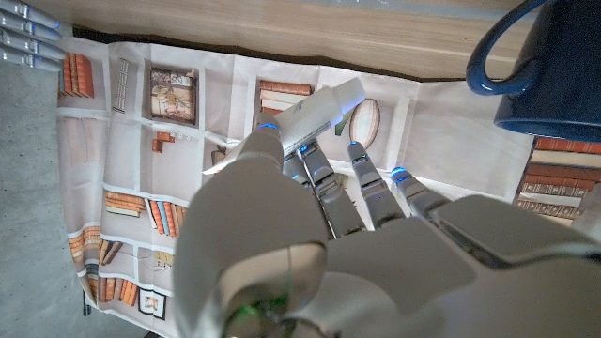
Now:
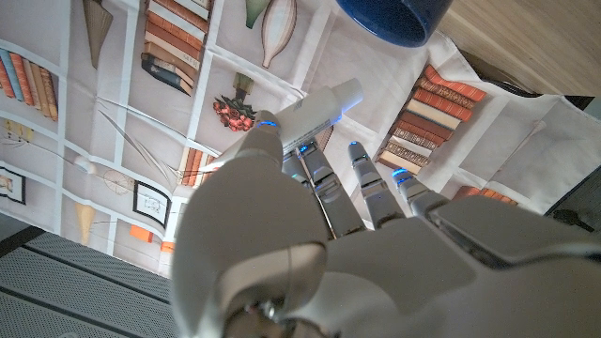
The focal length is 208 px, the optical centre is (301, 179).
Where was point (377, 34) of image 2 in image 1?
[543, 135]
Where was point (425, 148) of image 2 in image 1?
[571, 197]
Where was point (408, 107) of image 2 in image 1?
[532, 159]
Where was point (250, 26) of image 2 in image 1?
[339, 134]
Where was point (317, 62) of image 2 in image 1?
[407, 143]
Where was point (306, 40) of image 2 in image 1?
[392, 129]
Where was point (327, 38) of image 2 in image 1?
[412, 121]
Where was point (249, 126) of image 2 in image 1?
hidden
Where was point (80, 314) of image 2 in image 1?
out of view
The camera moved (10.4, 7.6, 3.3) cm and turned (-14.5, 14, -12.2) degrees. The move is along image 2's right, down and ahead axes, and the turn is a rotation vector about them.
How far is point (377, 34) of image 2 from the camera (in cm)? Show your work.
In image 1: (543, 135)
Lens distortion: small, but non-square pixels can throw off triangulation
Estimated depth ~ 18.9 cm
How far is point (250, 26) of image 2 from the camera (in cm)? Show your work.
In image 1: (339, 134)
Lens distortion: small, but non-square pixels can throw off triangulation
Estimated depth ~ 40.6 cm
